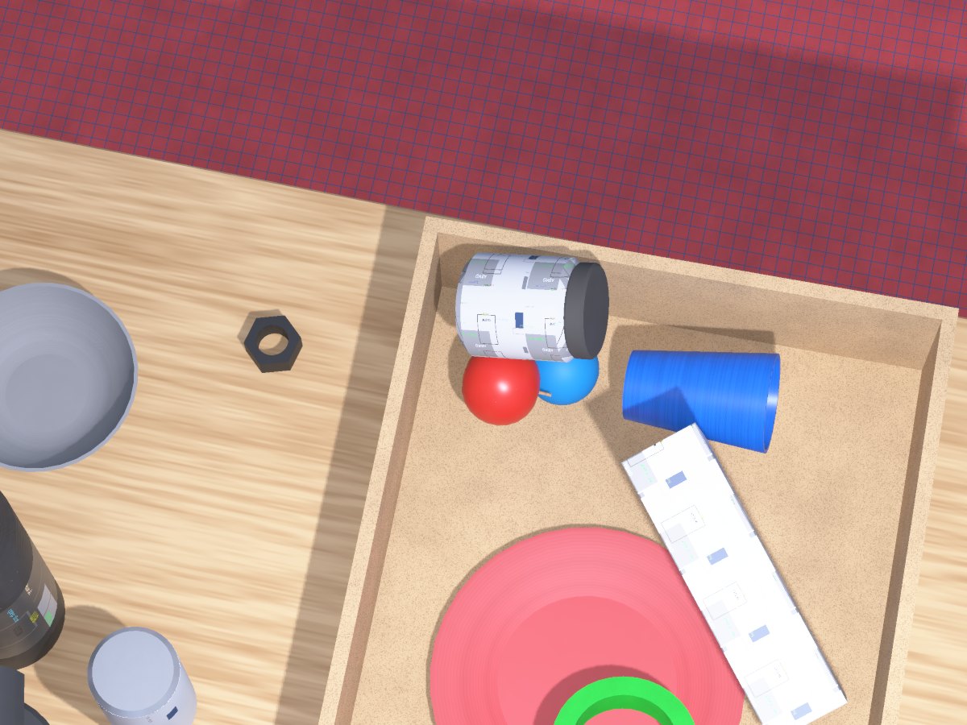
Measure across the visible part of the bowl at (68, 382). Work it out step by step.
Real size ≈ 14.0 cm
Edge pixels: (68, 286), (68, 465)
Apparent size = 465 − 286 = 179 px
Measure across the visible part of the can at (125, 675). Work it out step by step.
Real size ≈ 7.1 cm
Edge pixels: (87, 675), (187, 675)
Apparent size = 187 − 87 = 100 px
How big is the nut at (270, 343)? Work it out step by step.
Real size ≈ 4.3 cm
Edge pixels: (245, 346), (301, 341)
Apparent size = √((301 − 245)² + (346 − 341)²) = 56 px
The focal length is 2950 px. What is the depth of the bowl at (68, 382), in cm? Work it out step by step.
Depth = focal length × real size / apparent size = 2950 × 14.0 / 179 = 230.7 cm
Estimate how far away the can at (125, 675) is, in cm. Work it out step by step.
Depth = focal length × real size / apparent size = 2950 × 7.1 / 100 = 209.4 cm
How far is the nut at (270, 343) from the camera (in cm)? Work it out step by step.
Depth = focal length × real size / apparent size = 2950 × 4.3 / 56 = 226.5 cm
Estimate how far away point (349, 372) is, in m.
2.288
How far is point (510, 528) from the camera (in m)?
2.243
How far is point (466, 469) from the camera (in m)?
2.258
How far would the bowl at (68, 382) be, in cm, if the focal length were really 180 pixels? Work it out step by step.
Depth = focal length × real size / apparent size = 180 × 14.0 / 179 = 14.1 cm
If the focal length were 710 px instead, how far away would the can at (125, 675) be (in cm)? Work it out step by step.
Depth = focal length × real size / apparent size = 710 × 7.1 / 100 = 50.4 cm
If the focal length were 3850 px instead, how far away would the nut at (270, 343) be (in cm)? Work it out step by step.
Depth = focal length × real size / apparent size = 3850 × 4.3 / 56 = 295.6 cm
